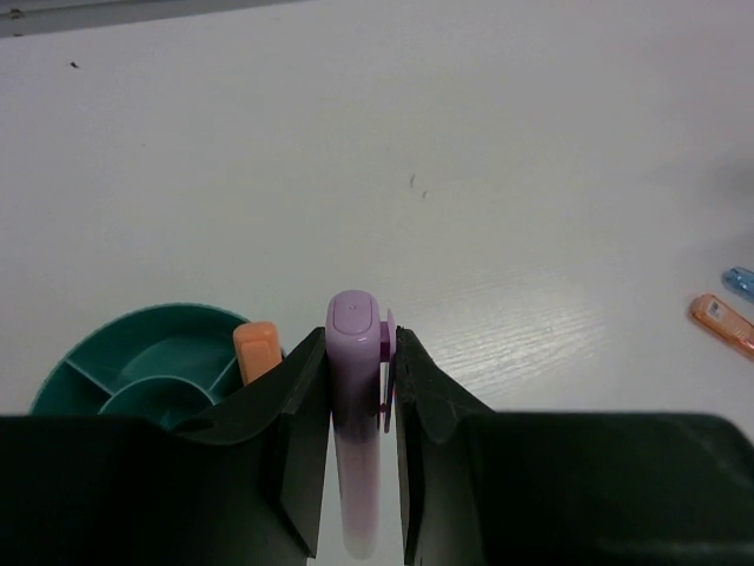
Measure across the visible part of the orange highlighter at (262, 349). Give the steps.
True size: about 2.3 cm
Edges: (236, 356), (279, 346)
Size in the image = sqrt((279 - 236)^2 + (356 - 346)^2) = 44 px
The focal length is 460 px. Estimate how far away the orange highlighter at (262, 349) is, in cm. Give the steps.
Distance from the camera = focal length * true size / size in the image = 460 * 2.3 / 44 = 24.0 cm
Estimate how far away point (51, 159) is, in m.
0.376
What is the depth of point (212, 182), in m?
0.388
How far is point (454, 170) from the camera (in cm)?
42.3
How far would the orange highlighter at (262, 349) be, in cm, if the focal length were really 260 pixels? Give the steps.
Distance from the camera = focal length * true size / size in the image = 260 * 2.3 / 44 = 13.6 cm
